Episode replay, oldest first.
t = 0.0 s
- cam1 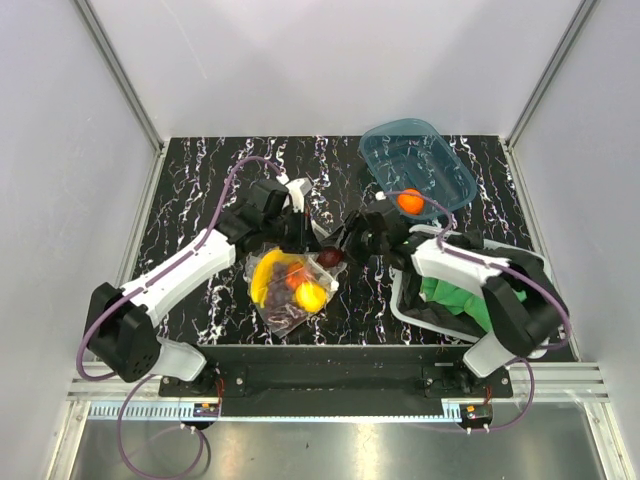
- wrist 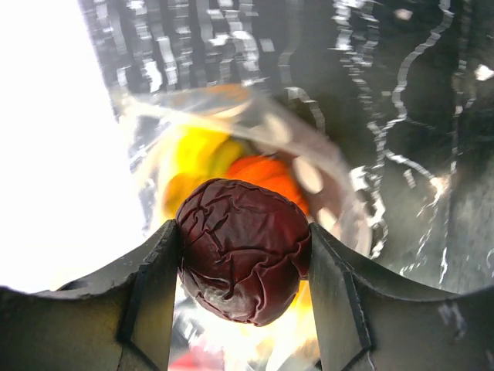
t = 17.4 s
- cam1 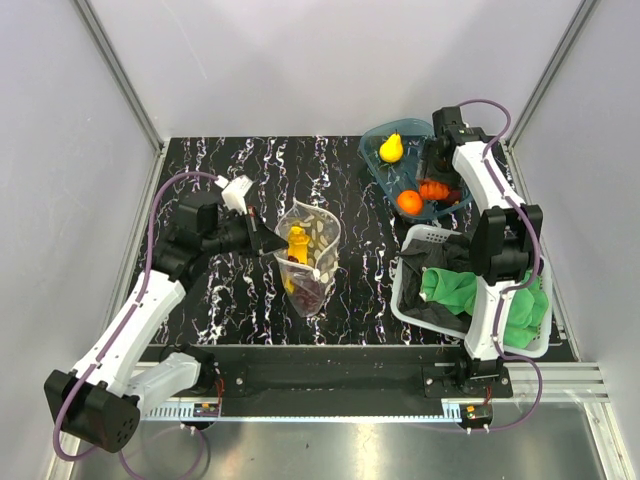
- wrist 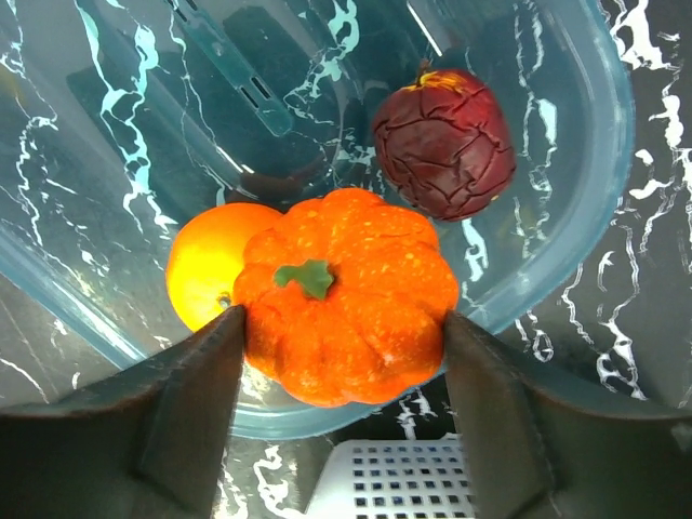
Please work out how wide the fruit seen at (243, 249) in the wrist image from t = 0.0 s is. Measured across, the fruit seen at (243, 249) in the wrist image from t = 0.0 s comes to 58 millimeters.
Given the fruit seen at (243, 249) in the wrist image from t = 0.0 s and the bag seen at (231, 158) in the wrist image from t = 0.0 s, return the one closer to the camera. Comparing how far the fruit seen at (243, 249) in the wrist image from t = 0.0 s and the bag seen at (231, 158) in the wrist image from t = 0.0 s are from the camera, the nearer is the fruit.
